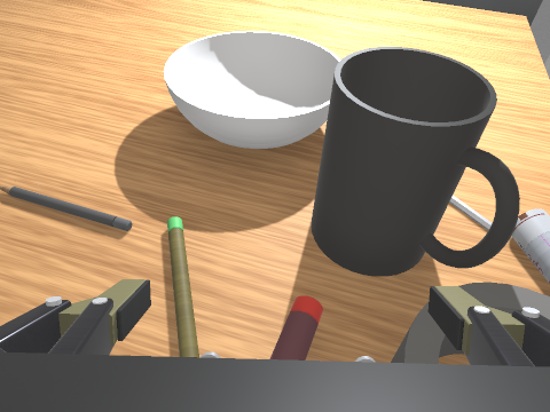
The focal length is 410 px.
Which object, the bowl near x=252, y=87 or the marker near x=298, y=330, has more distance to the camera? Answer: The farther one is the bowl.
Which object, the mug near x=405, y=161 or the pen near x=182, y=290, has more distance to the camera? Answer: The farther one is the pen.
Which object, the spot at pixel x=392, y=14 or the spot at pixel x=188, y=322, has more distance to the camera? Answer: The farther one is the spot at pixel x=392, y=14.
